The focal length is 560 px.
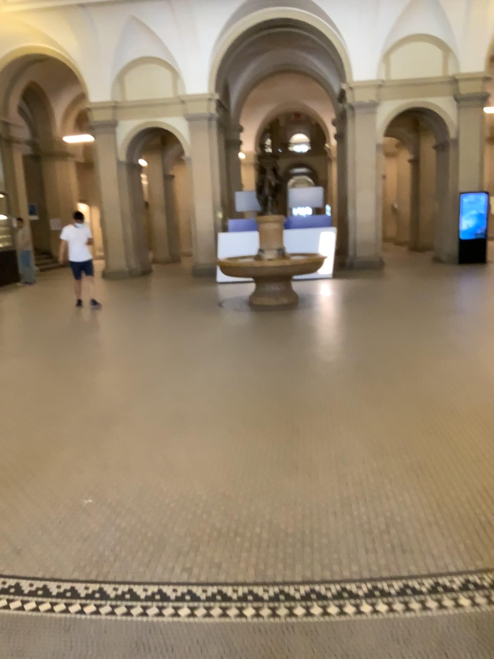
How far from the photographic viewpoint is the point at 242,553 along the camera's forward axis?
2436 mm

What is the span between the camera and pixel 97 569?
239 cm

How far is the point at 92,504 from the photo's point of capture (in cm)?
294

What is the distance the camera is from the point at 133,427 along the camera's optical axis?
4.02 m

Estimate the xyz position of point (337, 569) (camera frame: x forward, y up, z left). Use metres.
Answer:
(2.31, -1.00, -0.37)

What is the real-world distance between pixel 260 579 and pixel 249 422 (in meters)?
1.79

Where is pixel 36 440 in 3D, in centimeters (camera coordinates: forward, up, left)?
(386, -78, 148)

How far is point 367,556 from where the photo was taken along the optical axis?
7.81 ft

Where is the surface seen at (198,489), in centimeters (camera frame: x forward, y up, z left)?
(306, -89, 27)

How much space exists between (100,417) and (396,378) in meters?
2.51

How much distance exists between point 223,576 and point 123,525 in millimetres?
674

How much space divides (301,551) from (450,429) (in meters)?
1.70

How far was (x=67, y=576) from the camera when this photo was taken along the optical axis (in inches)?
92.7

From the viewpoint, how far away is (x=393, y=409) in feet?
13.6

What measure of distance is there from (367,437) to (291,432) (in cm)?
52

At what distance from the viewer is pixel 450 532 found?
252 cm

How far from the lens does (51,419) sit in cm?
425
